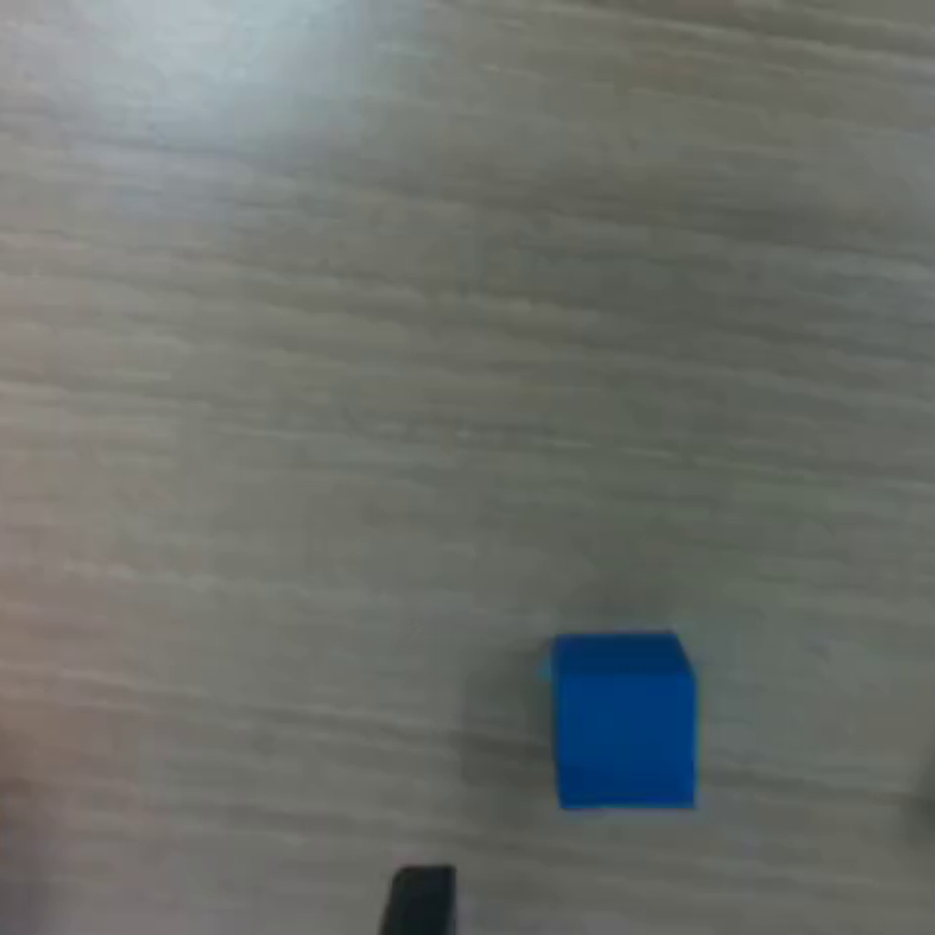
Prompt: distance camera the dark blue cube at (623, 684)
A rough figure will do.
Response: 218 millimetres

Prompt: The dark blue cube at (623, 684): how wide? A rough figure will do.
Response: 25 millimetres

